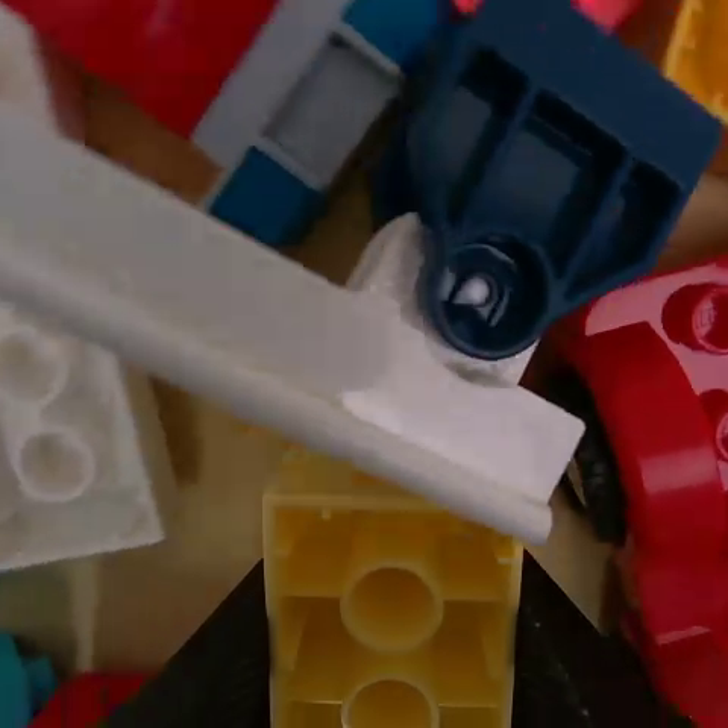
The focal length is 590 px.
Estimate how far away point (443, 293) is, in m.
0.070
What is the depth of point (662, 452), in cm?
7.6
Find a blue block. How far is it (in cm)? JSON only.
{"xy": [263, 200], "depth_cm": 8.8}
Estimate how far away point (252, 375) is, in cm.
6.2
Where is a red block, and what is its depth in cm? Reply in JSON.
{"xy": [721, 367], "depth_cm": 8.4}
